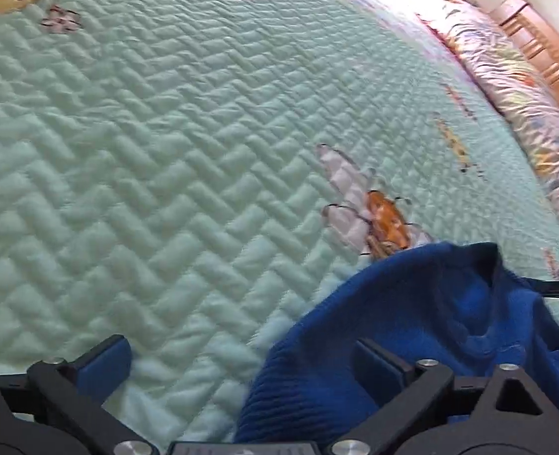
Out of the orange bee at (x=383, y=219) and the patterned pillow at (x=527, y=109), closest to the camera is the orange bee.
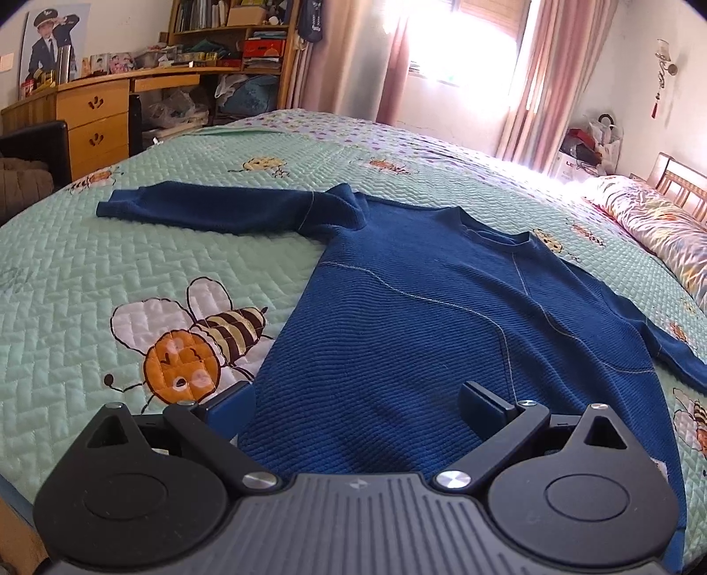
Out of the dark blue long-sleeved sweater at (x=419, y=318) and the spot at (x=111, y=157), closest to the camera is the dark blue long-sleeved sweater at (x=419, y=318).
